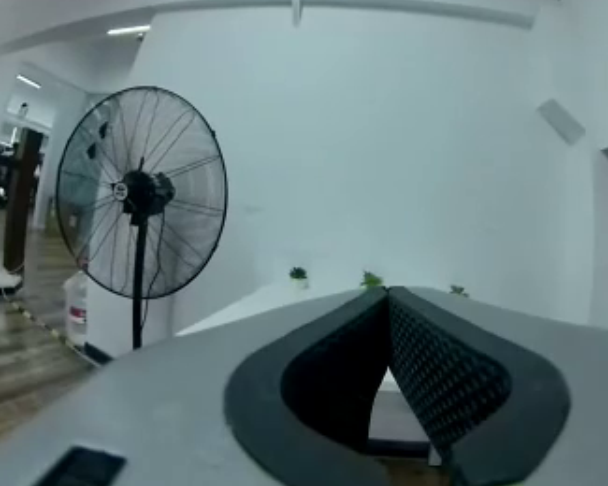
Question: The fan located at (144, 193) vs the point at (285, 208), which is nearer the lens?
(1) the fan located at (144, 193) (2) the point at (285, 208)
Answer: (1) the fan located at (144, 193)

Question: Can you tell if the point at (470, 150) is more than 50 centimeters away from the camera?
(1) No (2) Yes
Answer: (2) Yes

